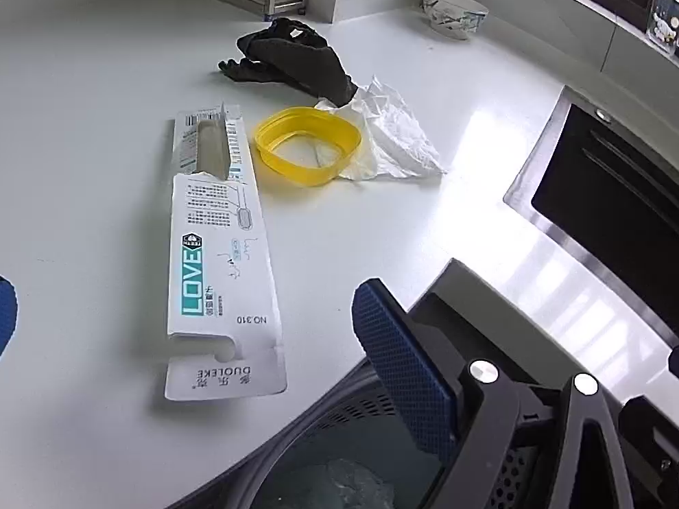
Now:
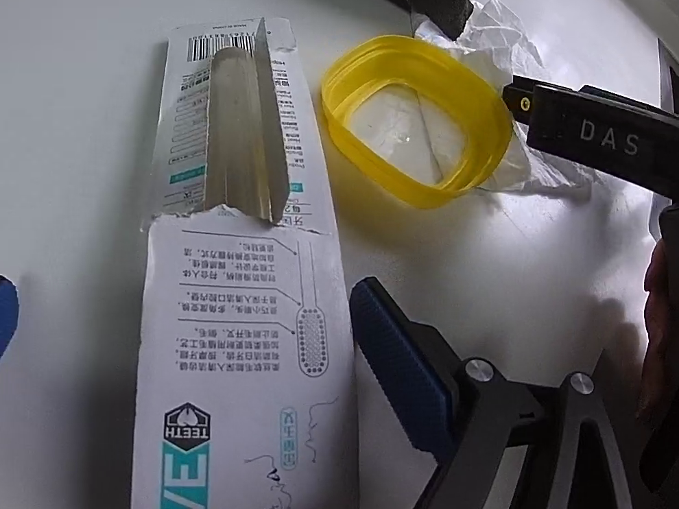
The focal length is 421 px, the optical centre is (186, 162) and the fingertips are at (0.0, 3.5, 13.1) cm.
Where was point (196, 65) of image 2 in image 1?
[190, 127]
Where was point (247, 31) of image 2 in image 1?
[216, 111]
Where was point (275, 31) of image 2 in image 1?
[231, 110]
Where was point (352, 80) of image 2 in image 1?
[274, 131]
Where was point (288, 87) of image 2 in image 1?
[235, 135]
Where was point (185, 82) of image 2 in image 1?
[185, 134]
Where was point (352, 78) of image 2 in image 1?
[274, 130]
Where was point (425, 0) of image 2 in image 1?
[323, 88]
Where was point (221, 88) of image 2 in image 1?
[202, 141]
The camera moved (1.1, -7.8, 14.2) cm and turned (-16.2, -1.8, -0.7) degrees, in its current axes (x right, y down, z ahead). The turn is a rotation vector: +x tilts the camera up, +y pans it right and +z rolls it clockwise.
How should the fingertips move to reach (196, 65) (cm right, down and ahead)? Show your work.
Match in image 1: (190, 127)
Lens distortion: small
Without the rotation = (190, 127) rotated by (16.2, 1.8, 0.7) degrees = (205, 1)
Parallax in y = 1 - 65 = -64 px
Pixels from centre = 1 - 162 = -161 px
Depth = (focal length * move down - pixels from centre * move ahead) / parallax = (421 * (-7.8) - (-161) * 14.2) / (-64) = (-3283.8 - (-2286.2)) / (-64) = -997.6 / (-64) = 15.6 cm
Right of the camera = (x - centre x) * depth / focal length = (196 - 186) * 15.6 / 421 = 0.4 cm
Down from the camera = (y - centre y) * depth / focal length = (65 - 162) * 15.6 / 421 = -3.6 cm
Offset = (right, down, depth) - fingertips = (0.4, -3.6, 15.6) - (0.0, 3.5, 13.1) = (0.4, -7.1, 2.5) cm
Between the fingers? no
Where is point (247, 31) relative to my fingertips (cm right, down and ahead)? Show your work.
Match in image 1: (216, 111)
Lens distortion: too large to triangulate
Depth by eye: about 17.2 cm
Right of the camera: about 2.6 cm
Down from the camera: about -5.6 cm
Offset = (right, down, depth) - fingertips = (2.6, -5.6, 17.2) - (0.0, 3.5, 13.1) = (2.6, -9.1, 4.1) cm
Between the fingers? no
